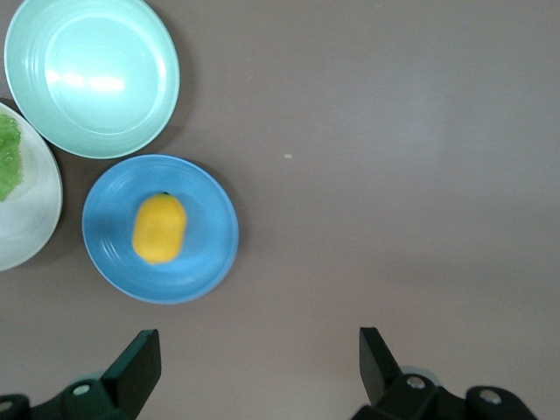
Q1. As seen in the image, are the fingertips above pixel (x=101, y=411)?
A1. Yes.

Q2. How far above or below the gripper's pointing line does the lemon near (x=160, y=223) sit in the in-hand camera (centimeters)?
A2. 1.8 cm up.

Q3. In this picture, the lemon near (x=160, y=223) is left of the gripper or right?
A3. Left.

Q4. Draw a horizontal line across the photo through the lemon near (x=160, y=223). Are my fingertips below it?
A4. Yes.

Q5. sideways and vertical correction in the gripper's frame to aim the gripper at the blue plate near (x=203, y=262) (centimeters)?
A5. 9.2 cm left, then 4.3 cm down.

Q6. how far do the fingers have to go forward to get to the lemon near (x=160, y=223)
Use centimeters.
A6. 24.0 cm.

